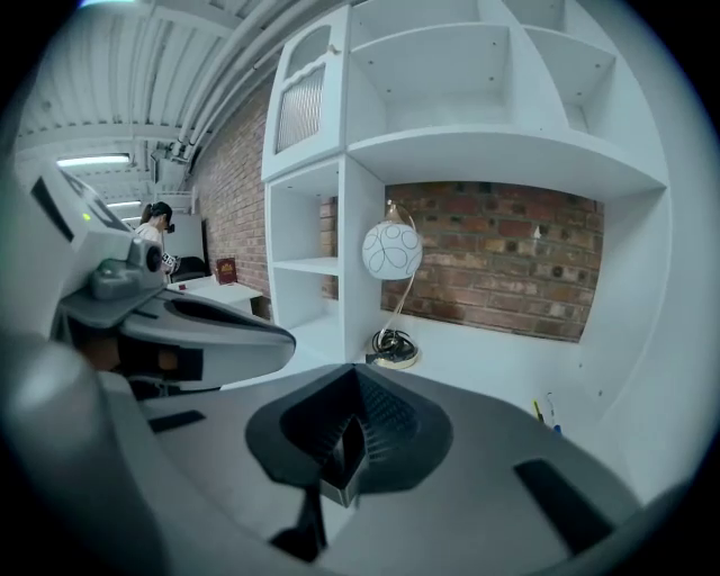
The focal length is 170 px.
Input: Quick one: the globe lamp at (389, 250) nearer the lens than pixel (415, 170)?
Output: Yes.
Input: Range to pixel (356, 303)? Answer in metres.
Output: 0.426 m.
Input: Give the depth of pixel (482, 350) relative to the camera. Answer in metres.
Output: 0.434 m.
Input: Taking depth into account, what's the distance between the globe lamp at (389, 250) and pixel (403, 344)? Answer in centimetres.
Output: 28.0 cm.
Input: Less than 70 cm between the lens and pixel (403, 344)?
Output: Yes.
